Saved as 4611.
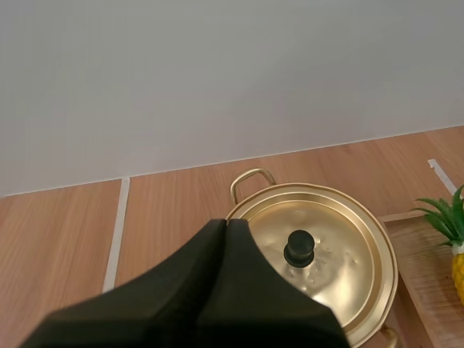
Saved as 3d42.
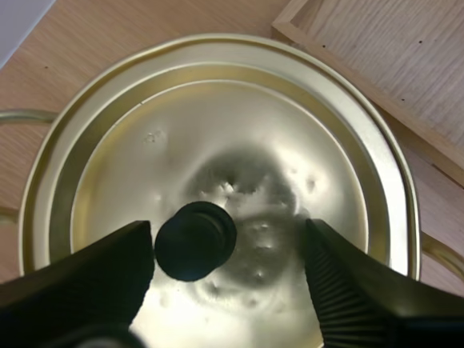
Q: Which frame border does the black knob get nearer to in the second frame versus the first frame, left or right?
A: Left.
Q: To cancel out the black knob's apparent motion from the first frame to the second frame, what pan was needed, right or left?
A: Left.
